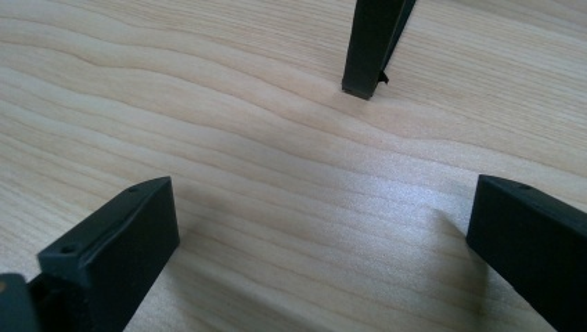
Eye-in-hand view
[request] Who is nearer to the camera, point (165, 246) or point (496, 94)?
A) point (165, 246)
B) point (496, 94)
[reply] A
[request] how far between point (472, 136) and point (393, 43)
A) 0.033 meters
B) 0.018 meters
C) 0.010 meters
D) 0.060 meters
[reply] D
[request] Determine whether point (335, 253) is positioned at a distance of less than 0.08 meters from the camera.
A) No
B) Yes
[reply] A
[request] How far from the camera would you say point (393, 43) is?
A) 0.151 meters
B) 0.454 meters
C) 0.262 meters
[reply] A
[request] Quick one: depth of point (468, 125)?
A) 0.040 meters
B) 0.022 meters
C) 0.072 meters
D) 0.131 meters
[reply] D
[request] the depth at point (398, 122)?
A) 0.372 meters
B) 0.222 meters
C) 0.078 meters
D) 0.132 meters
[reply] D
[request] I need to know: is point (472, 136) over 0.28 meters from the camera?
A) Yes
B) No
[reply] B
